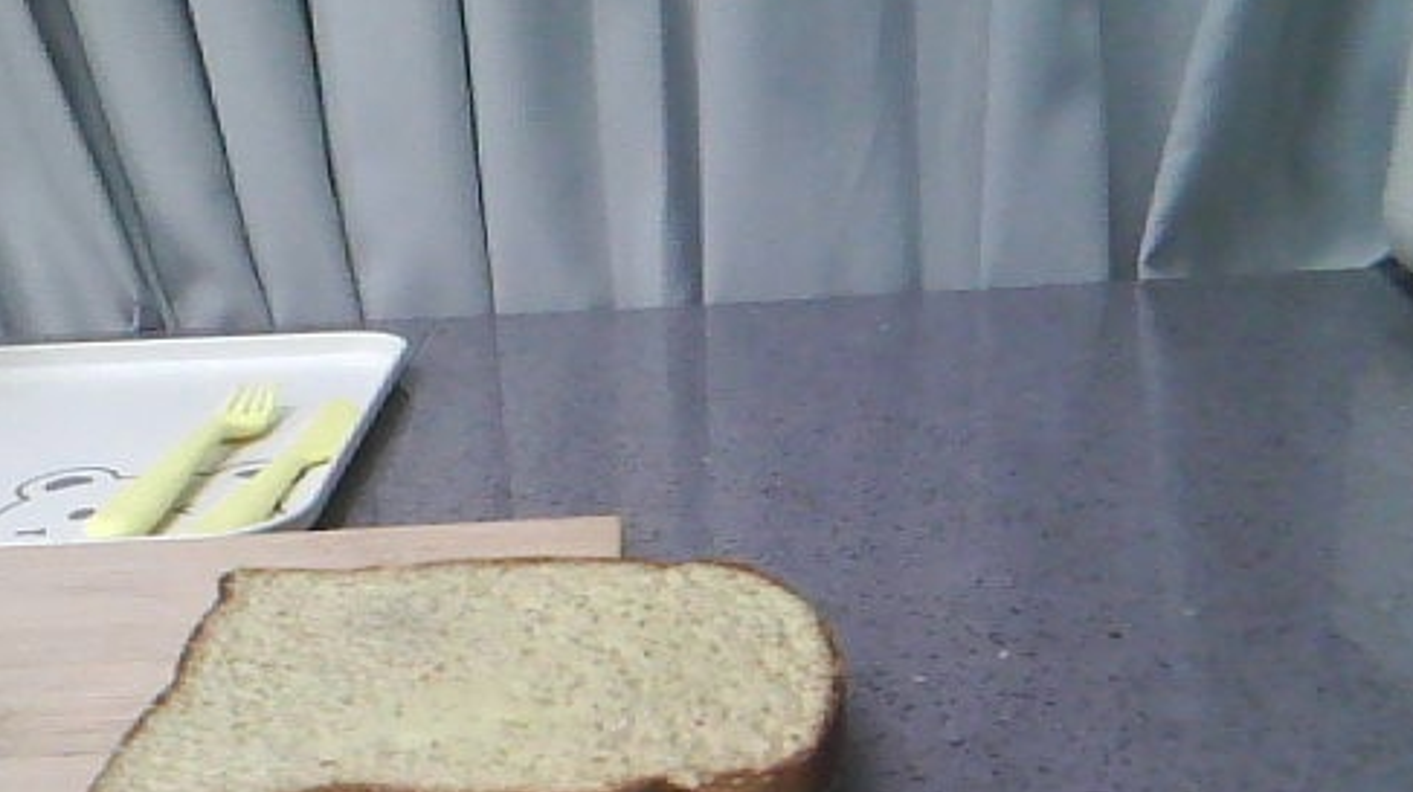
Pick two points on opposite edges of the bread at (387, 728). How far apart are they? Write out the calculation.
Actual span ≈ 14.0 cm
Opposite edges: (119, 742), (838, 705)
Span in the image = √((838 - 119)² + (742 - 705)²) = 720 px
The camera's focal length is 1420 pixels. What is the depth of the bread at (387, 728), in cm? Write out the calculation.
Distance = focal length · actual span / span in the image = 1420 · 14.0 / 720 = 27.6 cm
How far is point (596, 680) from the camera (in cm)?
28.9
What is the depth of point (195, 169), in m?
0.737
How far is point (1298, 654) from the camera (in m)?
0.356
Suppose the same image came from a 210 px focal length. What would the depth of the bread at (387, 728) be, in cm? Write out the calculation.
Distance = focal length · actual span / span in the image = 210 · 14.0 / 720 = 4.1 cm
